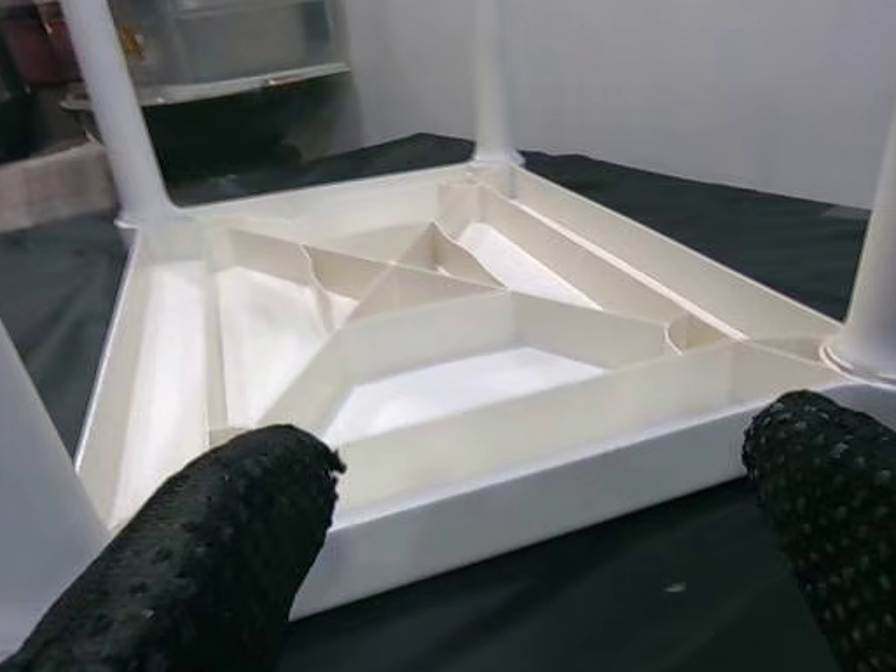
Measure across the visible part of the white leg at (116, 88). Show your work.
Physical size ≈ 3.2 cm
Edges: (90, 97), (132, 84)
Size in pixels = √((132 - 90)² + (97 - 84)²) = 44 px
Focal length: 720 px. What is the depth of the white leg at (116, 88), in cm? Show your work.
Depth = focal length · physical size / size in pixels = 720 · 3.2 / 44 = 52.4 cm
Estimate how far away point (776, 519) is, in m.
0.094
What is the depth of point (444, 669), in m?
0.227
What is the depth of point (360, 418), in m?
0.328
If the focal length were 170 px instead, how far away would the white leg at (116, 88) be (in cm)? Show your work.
Depth = focal length · physical size / size in pixels = 170 · 3.2 / 44 = 12.4 cm
